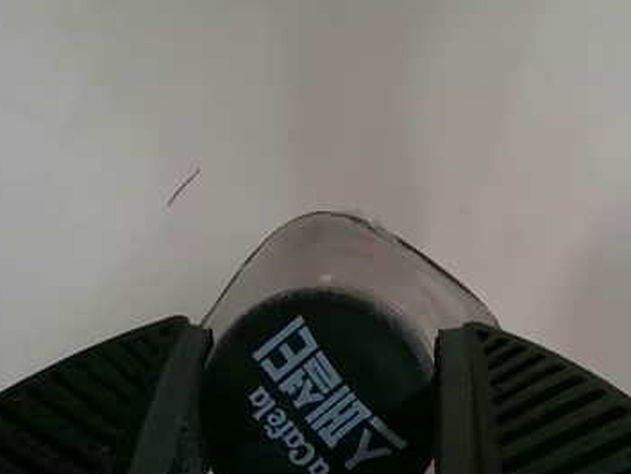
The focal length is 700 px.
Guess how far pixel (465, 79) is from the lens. 12.9 inches.
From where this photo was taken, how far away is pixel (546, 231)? 12.2 inches.
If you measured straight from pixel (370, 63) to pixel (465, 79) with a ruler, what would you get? 1.8 inches.
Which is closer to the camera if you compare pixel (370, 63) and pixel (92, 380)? Pixel (92, 380).
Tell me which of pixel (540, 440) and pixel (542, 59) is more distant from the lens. Pixel (542, 59).
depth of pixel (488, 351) 4.6 inches.
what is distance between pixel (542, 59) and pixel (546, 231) 3.2 inches.
